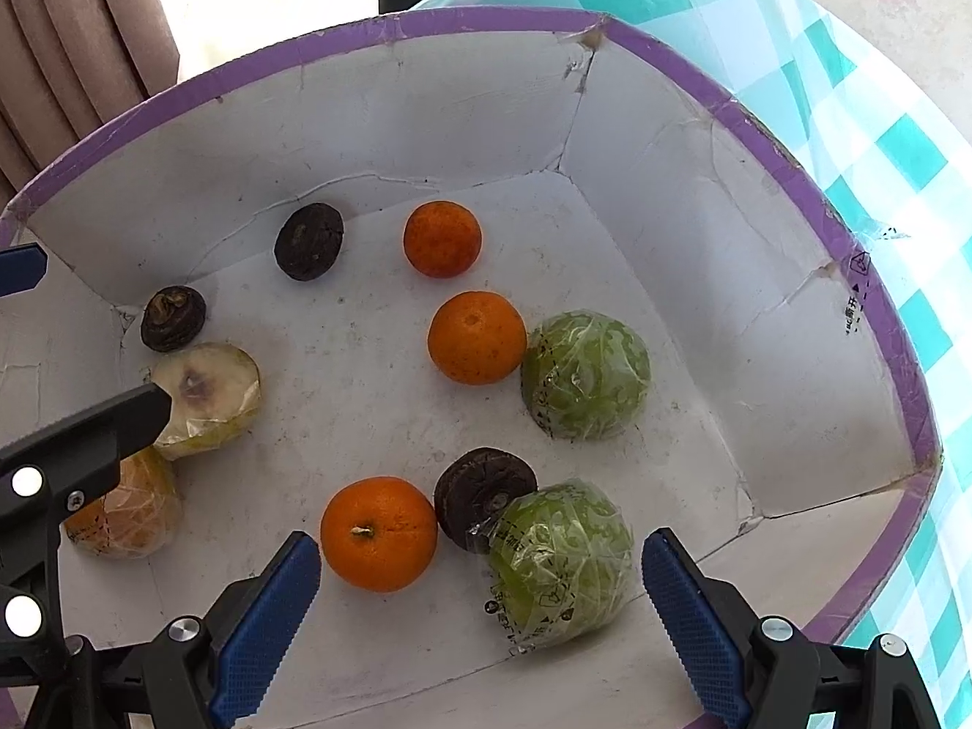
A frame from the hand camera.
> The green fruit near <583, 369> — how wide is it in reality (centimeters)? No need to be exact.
My estimate is 6 cm.
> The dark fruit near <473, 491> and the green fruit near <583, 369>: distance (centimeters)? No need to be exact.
Approximately 7 cm.
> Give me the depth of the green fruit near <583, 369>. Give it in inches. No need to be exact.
Its depth is about 7 in.
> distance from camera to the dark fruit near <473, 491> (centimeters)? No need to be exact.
That's 17 cm.
